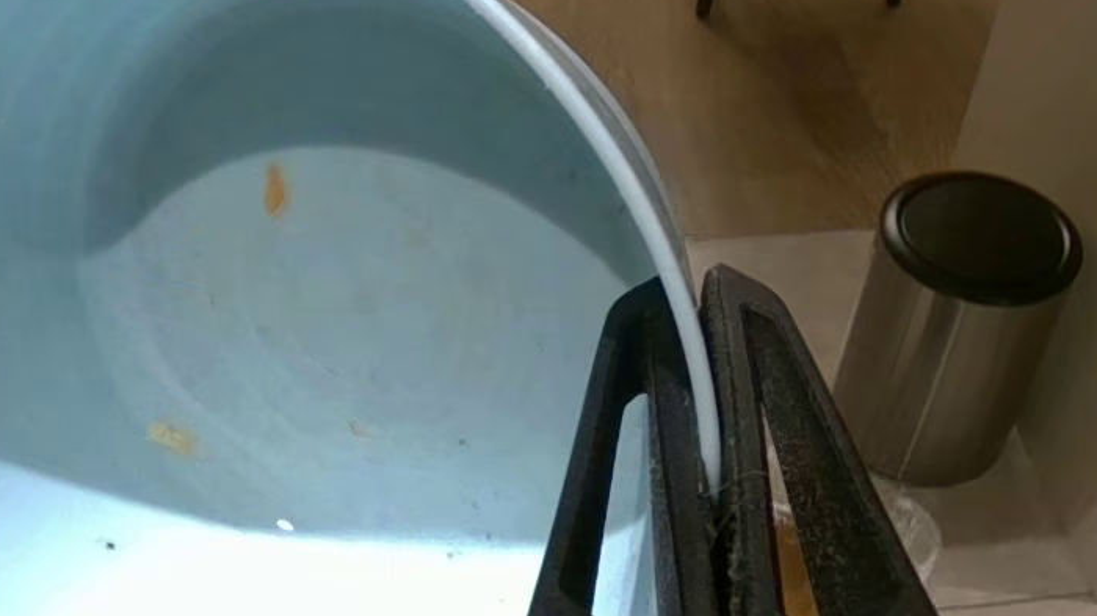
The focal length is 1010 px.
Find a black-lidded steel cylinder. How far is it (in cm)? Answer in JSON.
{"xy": [975, 265], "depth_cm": 101.5}
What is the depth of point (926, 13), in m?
1.981
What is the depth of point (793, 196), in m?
1.601
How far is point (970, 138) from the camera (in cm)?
130.9
